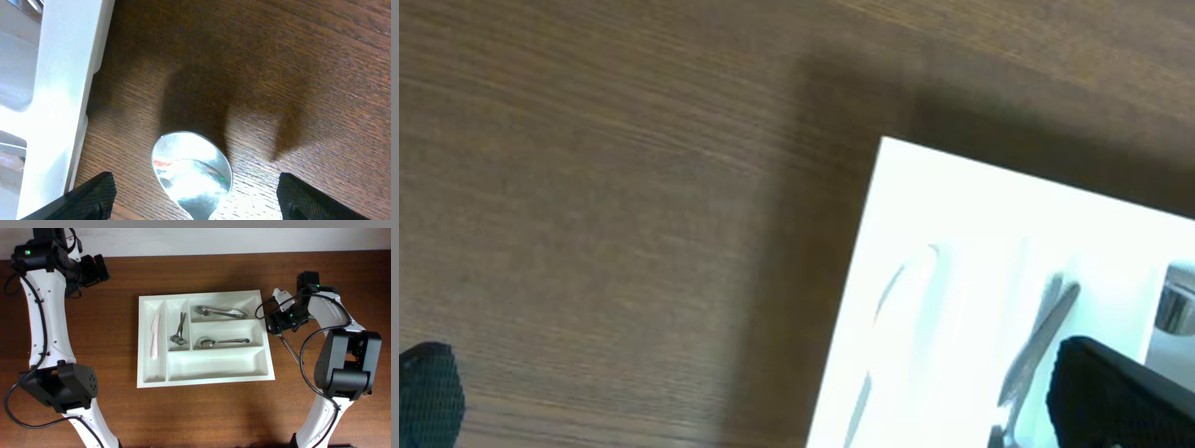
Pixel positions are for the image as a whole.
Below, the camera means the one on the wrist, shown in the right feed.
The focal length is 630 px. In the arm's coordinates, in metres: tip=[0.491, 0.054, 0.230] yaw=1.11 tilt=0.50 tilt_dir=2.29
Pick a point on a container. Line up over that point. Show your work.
Container: at (973, 181)
Spot straight below the gripper: (667, 216)
Offset right in the picture ≈ 0.149 m
Offset up in the picture ≈ 0.020 m
Picture right, in the arm's axes = (cos(yaw), sin(yaw)) = (cos(1.11), sin(1.11)) = (0.445, 0.896)
Picture up, in the arm's axes = (-sin(yaw), cos(yaw)) = (-0.896, 0.445)
Move = offset right × picture right + offset up × picture up = 0.149 × (0.445, 0.896) + 0.020 × (-0.896, 0.445) = (0.048, 0.142) m
Goal = tip + move = (0.491, 0.054) + (0.048, 0.142) = (0.539, 0.196) m
Length of the move = √(0.048² + 0.142²) = 0.150 m
Lined up already (within 0.02 m)? 0.150 ≥ 0.02, so no
